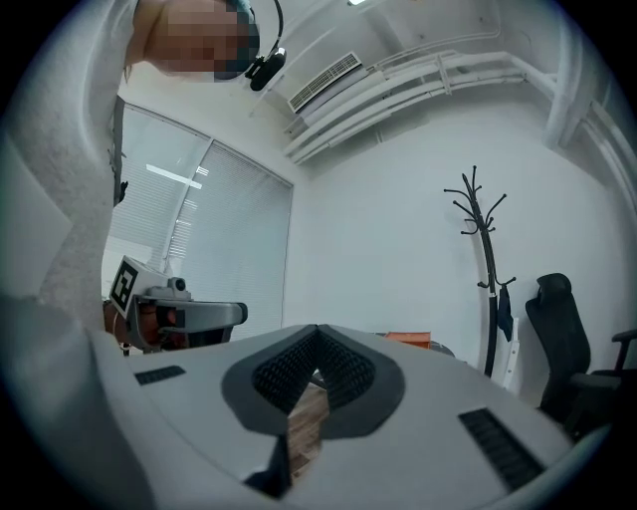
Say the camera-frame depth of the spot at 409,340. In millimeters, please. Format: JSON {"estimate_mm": 615}
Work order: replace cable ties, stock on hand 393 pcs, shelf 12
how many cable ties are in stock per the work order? 393 pcs
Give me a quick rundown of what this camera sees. A fisheye view of a white-walled room, with a light grey gripper body and dark textured pads in the foreground. A person with a blurred face leans in at the upper left, near windows with blinds and some grey equipment with a black-and-white marker. On the right are a dark branching coat rack with something dark hanging on it and a black office chair, with white pipes running overhead.
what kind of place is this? It's an indoor room with white walls that looks like an office or lab.
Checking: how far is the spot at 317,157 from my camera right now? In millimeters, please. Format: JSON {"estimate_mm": 2212}
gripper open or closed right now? Looks closed or nearly so, pads meet at the top
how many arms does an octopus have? Eight
